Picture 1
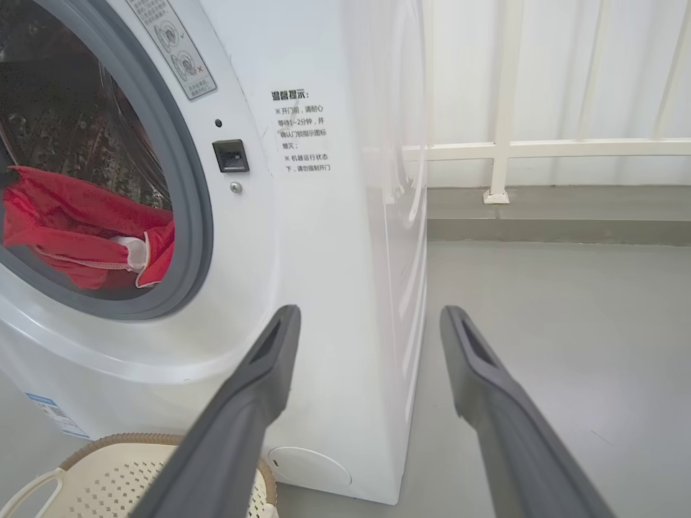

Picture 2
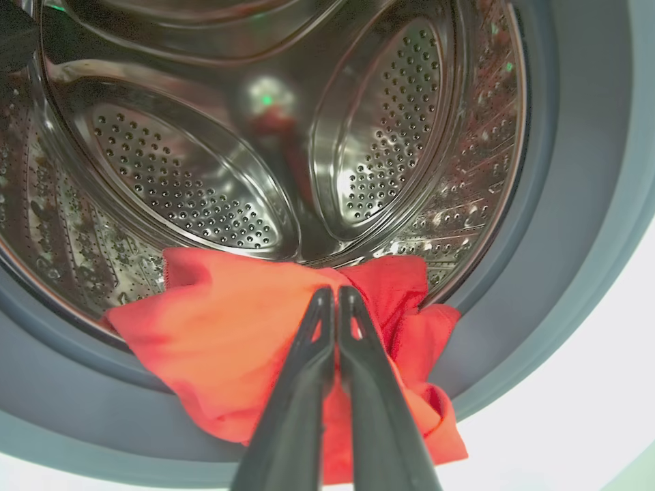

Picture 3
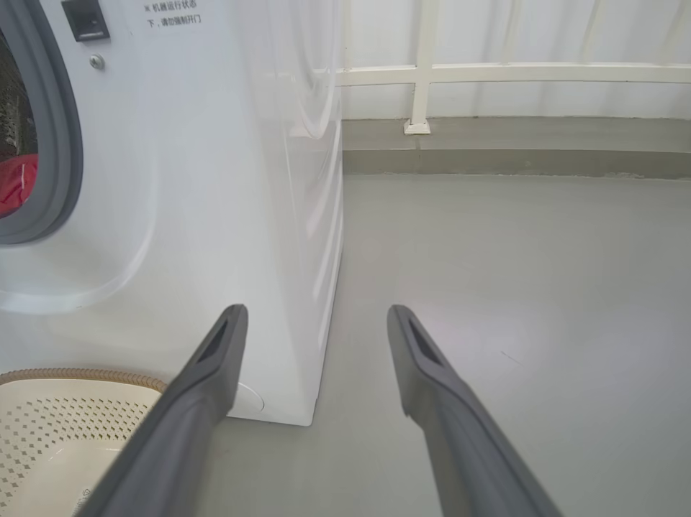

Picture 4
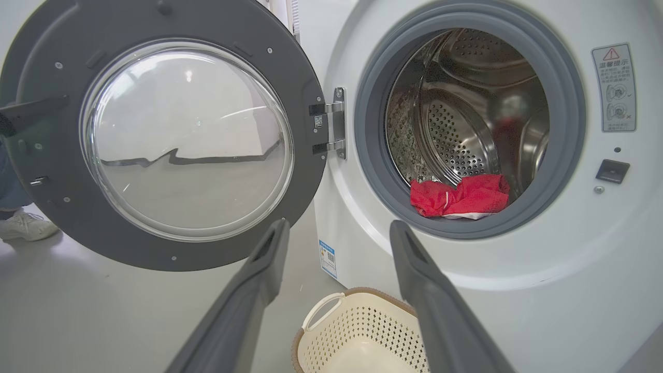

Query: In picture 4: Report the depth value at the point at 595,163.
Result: around 25.6 centimeters
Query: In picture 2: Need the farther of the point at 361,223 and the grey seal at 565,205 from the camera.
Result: the point at 361,223
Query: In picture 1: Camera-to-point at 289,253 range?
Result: around 26.3 centimeters
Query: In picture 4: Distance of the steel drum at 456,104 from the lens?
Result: around 69.2 centimeters
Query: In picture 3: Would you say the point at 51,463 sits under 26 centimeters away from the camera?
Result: no
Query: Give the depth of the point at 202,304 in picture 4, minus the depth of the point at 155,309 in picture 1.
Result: 34.8 centimeters
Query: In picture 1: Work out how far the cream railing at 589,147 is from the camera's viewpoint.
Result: around 101.6 centimeters
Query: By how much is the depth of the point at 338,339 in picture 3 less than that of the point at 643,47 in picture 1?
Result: 31.0 centimeters
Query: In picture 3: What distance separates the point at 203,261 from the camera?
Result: around 27.5 centimeters
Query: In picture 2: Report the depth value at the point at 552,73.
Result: around 13.4 centimeters
